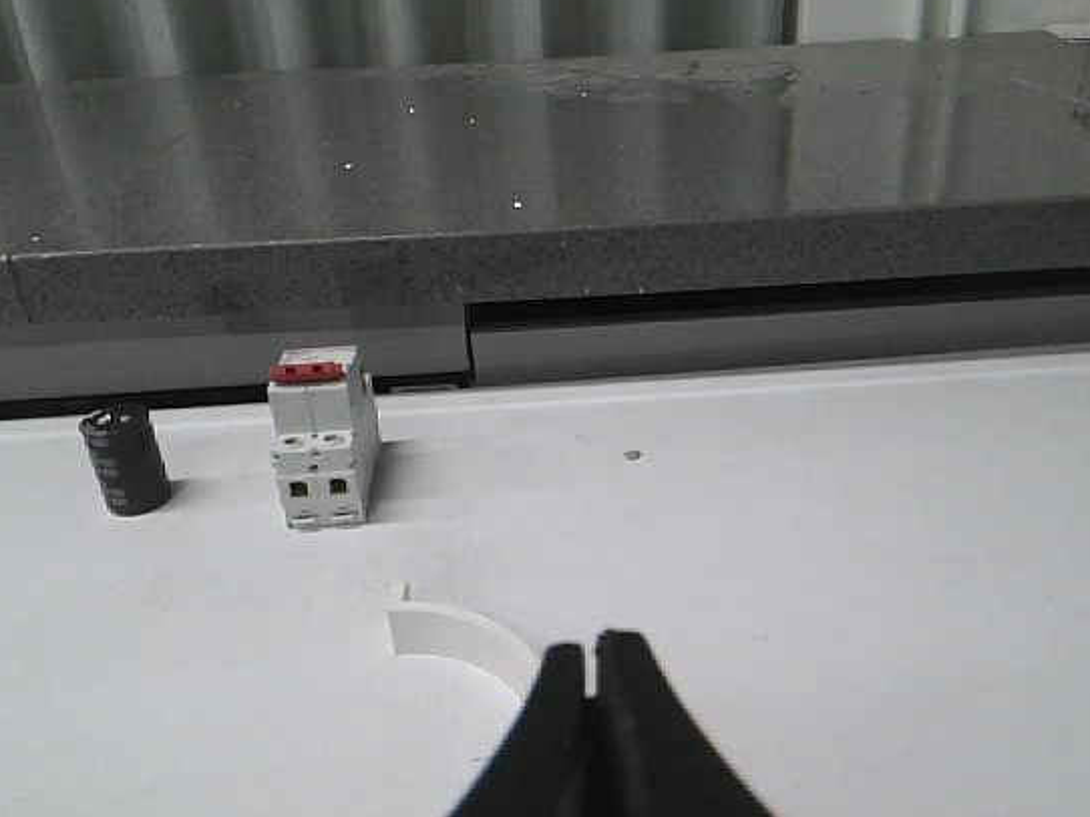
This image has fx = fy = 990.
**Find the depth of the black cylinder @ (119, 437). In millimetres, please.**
460 millimetres.

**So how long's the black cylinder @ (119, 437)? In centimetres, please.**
5.1 centimetres.

